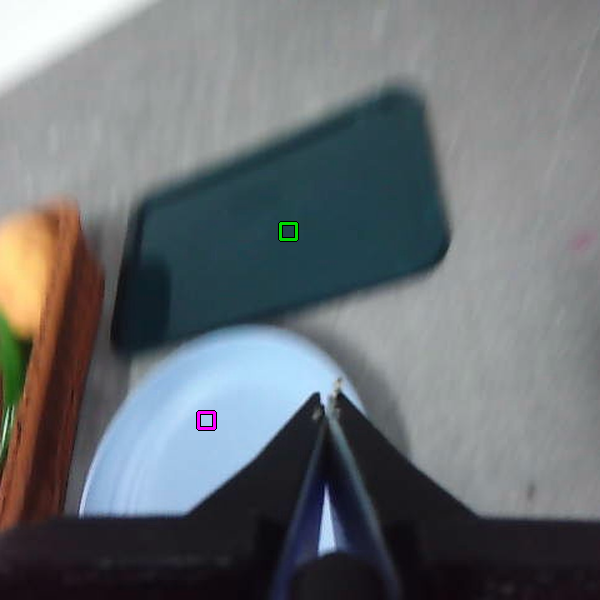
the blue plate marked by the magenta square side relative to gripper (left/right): left
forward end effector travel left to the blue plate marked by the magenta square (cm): 21
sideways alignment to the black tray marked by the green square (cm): left: 3
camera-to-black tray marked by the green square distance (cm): 39
